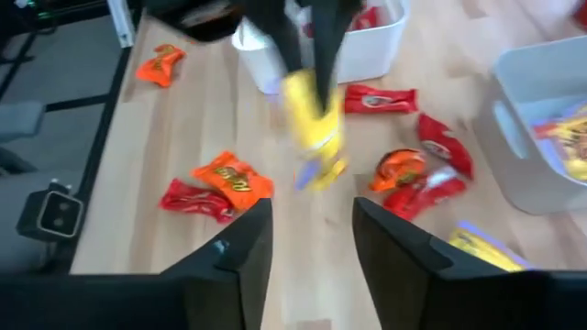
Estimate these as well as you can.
Operator: In the horizontal range covered by the red candy packet at pixel (438, 141) and the orange candy packet at pixel (229, 174), is the orange candy packet at pixel (229, 174) at the right or left end?
Robot: left
Operator: Suppose the red candy packet at pixel (438, 141) slid a tiny bit right within the picture. Would its on-screen distance from the orange candy packet at pixel (229, 174) grow?
Robot: yes
